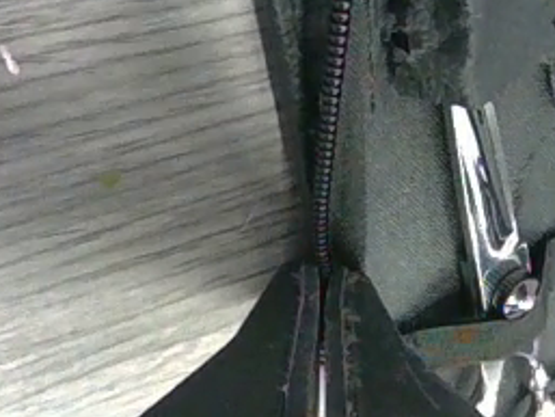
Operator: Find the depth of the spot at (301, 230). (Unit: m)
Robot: 0.147
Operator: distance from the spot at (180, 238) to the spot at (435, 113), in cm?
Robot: 4.3
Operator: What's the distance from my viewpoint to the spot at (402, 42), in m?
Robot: 0.130
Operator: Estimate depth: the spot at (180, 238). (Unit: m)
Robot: 0.135
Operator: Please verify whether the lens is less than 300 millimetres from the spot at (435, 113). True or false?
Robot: true
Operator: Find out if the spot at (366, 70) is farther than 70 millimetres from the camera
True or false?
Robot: true
